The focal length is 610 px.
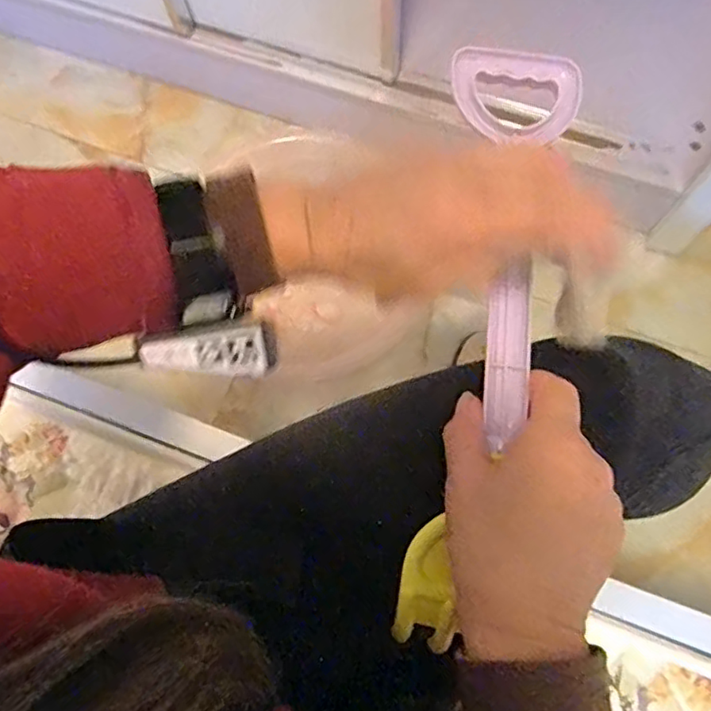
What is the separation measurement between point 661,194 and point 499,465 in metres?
0.77

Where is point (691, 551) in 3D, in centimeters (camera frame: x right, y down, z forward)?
(46.0, 26.8, 84.0)

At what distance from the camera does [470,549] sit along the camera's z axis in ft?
0.83

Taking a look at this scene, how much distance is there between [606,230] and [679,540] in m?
0.46

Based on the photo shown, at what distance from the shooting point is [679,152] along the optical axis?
89.9 centimetres

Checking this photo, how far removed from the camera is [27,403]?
1.654ft

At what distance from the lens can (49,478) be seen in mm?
507

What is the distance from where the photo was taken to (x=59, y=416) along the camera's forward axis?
504mm

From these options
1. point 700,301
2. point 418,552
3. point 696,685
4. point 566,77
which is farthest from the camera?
point 700,301

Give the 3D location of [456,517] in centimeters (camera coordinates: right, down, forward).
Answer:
(4.4, 7.0, 26.4)

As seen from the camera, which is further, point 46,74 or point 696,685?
point 46,74

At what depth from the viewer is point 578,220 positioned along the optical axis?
3.114 feet

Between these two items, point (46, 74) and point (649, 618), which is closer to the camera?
point (649, 618)

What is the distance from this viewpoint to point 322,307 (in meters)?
0.99

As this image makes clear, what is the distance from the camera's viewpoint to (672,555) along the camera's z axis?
2.776ft

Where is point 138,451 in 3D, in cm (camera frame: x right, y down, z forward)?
(-18.1, 8.1, 51.4)

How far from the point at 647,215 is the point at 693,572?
0.51m

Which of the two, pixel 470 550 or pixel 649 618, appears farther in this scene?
pixel 649 618

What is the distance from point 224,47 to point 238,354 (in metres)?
0.90

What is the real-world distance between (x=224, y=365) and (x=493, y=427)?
5.53 inches

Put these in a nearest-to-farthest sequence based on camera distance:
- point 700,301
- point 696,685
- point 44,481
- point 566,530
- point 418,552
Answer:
1. point 566,530
2. point 418,552
3. point 696,685
4. point 44,481
5. point 700,301

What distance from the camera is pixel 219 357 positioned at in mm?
318

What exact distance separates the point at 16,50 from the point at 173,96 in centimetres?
30.7
